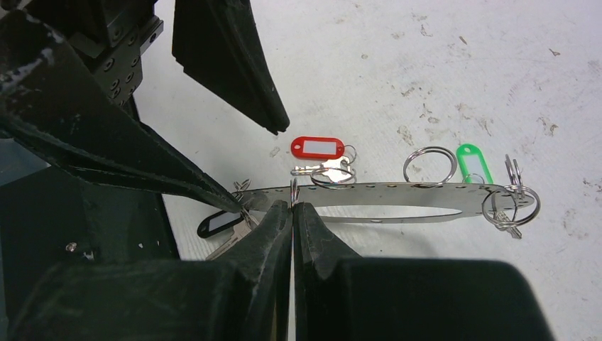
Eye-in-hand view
What's the depth to the spot at x=488, y=18? Measure in millimeters. Number only.

342

Along the viewing direction, how far away is the spot at x=40, y=96? Measure in millimeters. Number only.

71

Check which of the spot at x=578, y=218 and the spot at x=201, y=42 is farther from the camera.

spot at x=578, y=218

